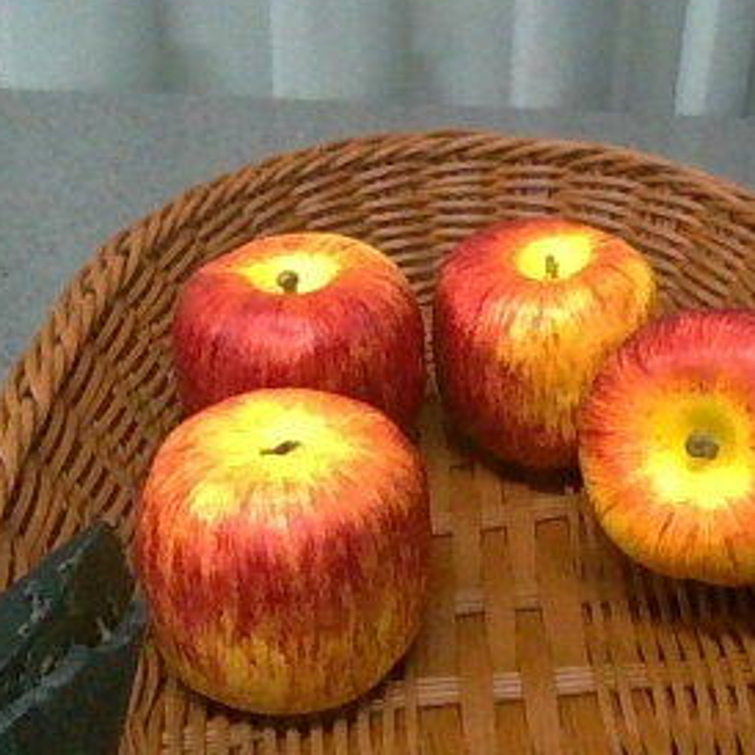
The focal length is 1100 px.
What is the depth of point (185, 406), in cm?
30.8
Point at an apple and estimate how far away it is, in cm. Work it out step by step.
Position in the image: (285, 544)
Edges: (283, 389), (283, 715)
Apparent size = 715 − 389 = 326 px
Physical size ≈ 7.3 cm
Depth = focal length × physical size / apparent size = 1100 × 7.3 / 326 = 24.6 cm
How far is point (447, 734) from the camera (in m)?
0.26
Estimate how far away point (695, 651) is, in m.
0.28
